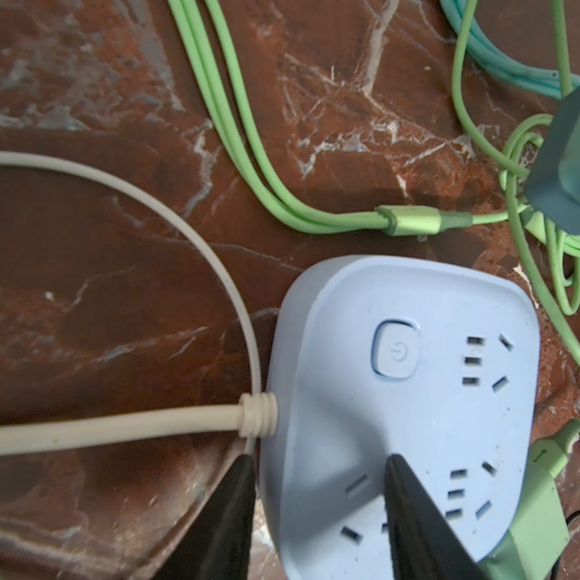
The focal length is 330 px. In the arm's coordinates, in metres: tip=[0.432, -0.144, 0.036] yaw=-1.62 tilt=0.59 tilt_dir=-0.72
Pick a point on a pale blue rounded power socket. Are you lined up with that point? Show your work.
Pale blue rounded power socket: at (404, 357)
Spot straight below the gripper: (317, 477)
Offset right in the picture ~ 0.024 m
Offset up in the picture ~ 0.031 m
Picture right, in the arm's axes = (cos(yaw), sin(yaw)) = (cos(-1.62), sin(-1.62)) = (-0.049, -0.999)
Picture up, in the arm's axes = (-sin(yaw), cos(yaw)) = (0.999, -0.049)
Move = offset right * picture right + offset up * picture up = 0.024 * (-0.049, -0.999) + 0.031 * (0.999, -0.049) = (0.030, -0.025) m
Target = tip + move = (0.432, -0.144) + (0.030, -0.025) = (0.462, -0.169) m
Length of the move = sqrt(0.030**2 + (-0.025)**2) = 0.039 m
Lined up (within 0.02 m)? 0.039 >= 0.02, so no
